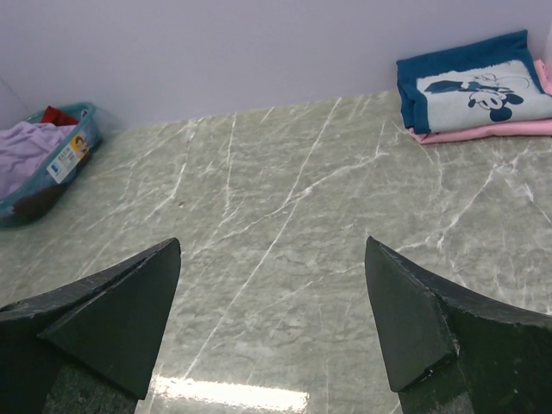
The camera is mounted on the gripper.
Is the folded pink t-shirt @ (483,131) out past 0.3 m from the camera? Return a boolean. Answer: true
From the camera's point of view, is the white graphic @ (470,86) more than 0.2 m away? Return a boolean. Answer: true
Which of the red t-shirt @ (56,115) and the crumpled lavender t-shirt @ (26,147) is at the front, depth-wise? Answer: crumpled lavender t-shirt
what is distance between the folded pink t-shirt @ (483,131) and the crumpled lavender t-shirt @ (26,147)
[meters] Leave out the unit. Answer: 0.911
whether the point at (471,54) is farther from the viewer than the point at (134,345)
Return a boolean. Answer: true
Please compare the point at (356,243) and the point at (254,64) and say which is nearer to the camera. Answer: point at (356,243)
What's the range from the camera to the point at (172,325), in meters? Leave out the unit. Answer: 0.456
